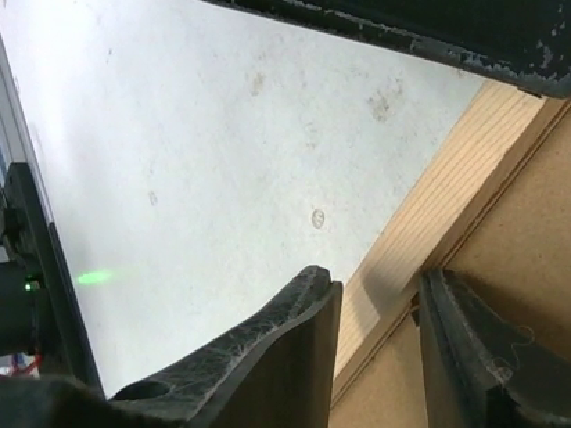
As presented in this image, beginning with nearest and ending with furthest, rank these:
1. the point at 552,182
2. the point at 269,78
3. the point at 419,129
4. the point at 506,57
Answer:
the point at 506,57 → the point at 552,182 → the point at 419,129 → the point at 269,78

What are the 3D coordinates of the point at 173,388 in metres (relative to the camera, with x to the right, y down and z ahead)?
(-0.014, 0.022, 0.079)

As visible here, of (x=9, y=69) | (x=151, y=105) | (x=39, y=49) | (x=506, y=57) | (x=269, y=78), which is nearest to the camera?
(x=506, y=57)

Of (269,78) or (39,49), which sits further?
(39,49)

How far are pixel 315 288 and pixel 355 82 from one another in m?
0.078

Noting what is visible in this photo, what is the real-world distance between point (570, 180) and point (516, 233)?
0.018m

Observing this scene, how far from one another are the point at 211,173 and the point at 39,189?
248 millimetres

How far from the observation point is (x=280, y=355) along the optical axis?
0.092m

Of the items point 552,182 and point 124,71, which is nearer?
point 552,182

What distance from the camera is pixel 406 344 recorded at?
0.162 m

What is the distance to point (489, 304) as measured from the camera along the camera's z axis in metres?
0.138

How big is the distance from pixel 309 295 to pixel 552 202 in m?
0.056

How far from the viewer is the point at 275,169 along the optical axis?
0.221 m

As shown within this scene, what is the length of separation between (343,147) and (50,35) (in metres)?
0.296

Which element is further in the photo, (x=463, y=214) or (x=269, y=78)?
(x=269, y=78)

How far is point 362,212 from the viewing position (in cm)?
18.4

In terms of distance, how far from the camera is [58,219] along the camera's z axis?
43.3 cm

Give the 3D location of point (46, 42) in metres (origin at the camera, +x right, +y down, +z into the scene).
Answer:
(-0.154, -0.113, 0.423)

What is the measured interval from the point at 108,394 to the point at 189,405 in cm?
33.3

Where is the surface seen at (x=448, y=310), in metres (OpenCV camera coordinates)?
(0.030, 0.018, 0.109)

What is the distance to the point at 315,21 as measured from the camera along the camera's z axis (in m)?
0.099

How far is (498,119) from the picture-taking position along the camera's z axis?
0.397 ft

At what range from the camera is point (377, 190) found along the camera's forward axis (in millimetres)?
178
